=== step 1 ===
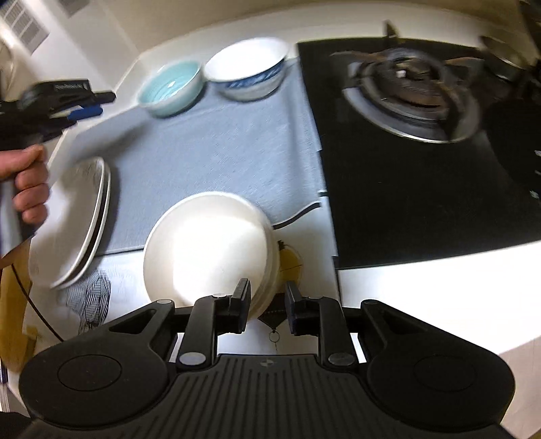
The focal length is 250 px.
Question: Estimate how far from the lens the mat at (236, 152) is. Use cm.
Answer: Its depth is about 29.8 cm.

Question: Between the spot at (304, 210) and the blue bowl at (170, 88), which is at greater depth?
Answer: The blue bowl at (170, 88) is further away.

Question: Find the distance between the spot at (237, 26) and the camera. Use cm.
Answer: About 41.0 cm from the camera.

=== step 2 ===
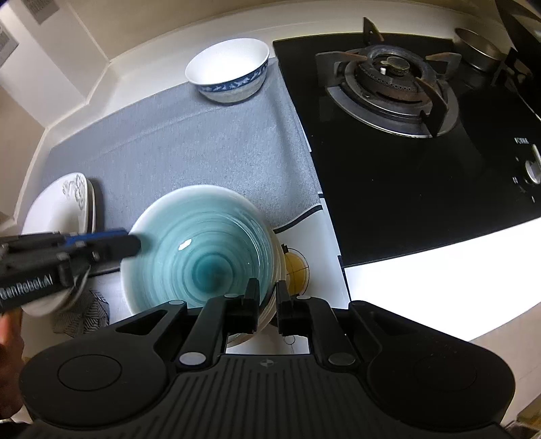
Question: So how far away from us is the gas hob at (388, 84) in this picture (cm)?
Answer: Maybe 25.0 cm.

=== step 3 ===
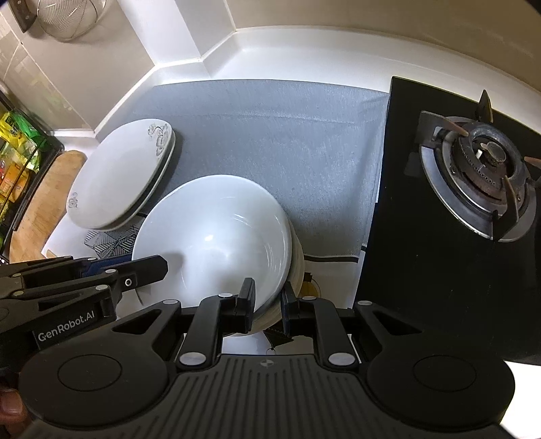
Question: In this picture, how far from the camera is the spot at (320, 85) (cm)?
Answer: Depth: 37.2 cm.

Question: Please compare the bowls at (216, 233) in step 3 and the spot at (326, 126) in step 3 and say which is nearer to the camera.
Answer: The bowls at (216, 233) in step 3 is the nearer one.

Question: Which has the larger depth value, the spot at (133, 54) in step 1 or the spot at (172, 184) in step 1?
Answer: The spot at (133, 54) in step 1 is further away.

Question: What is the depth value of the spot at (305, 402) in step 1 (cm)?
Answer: Maybe 4.3 cm.

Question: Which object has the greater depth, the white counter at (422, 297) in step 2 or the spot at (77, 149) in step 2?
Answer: the spot at (77, 149) in step 2

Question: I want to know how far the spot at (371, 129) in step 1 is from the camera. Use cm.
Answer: 26.5 cm or so.

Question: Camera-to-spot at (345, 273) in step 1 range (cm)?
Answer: Close to 21.4 cm.

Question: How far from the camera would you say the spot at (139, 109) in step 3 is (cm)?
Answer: 46.3 cm.

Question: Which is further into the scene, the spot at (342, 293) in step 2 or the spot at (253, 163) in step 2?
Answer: My answer is the spot at (253, 163) in step 2.

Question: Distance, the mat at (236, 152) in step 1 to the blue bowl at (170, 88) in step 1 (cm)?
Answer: About 21.7 cm, straight-line.

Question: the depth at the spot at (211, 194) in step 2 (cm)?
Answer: Estimated at 16.6 cm.

